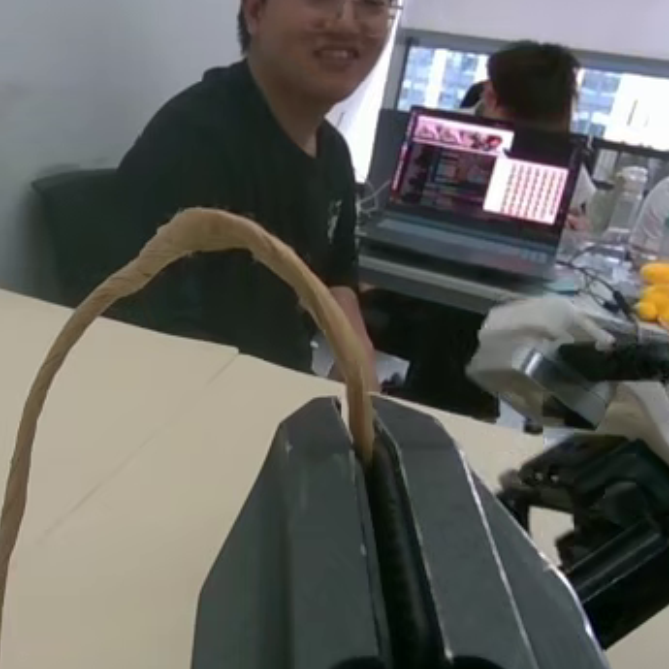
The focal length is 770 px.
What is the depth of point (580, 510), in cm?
26.9
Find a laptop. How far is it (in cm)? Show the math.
Location: (481, 194)
Edges: (395, 172), (567, 211)
Size in pixels = √((567 − 395)² + (211 − 172)²) = 176 px
Physical size ≈ 31.4 cm
Distance = focal length × physical size / size in pixels = 770 × 31.4 / 176 = 137.4 cm
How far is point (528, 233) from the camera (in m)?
1.372
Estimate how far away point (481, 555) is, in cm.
6.5
